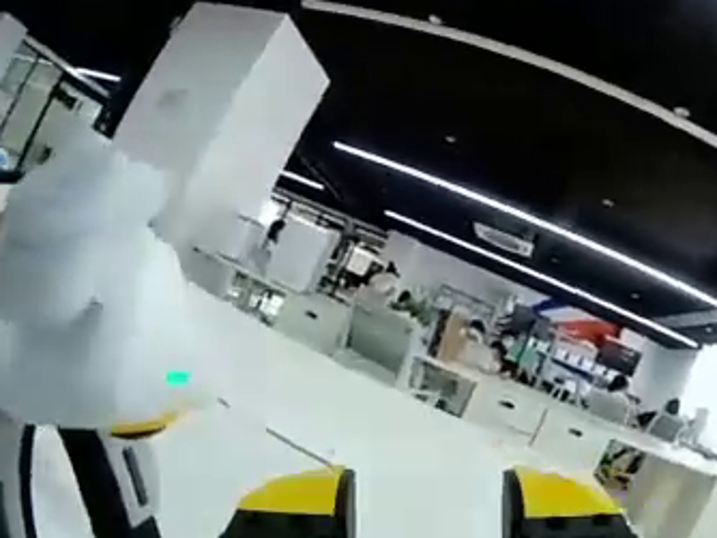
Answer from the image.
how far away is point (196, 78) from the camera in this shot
3.18 meters

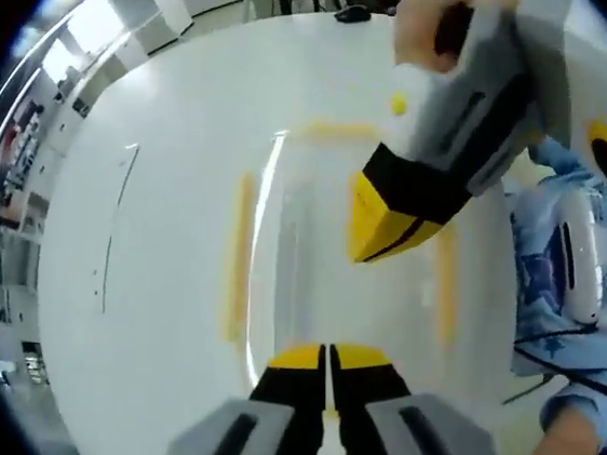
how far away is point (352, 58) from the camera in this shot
0.30 meters

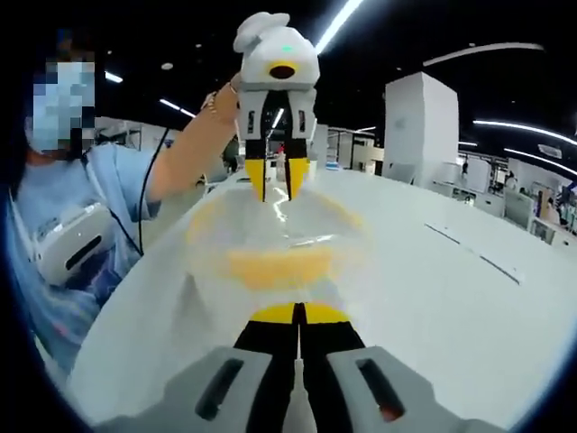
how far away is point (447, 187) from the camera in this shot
2.26 meters

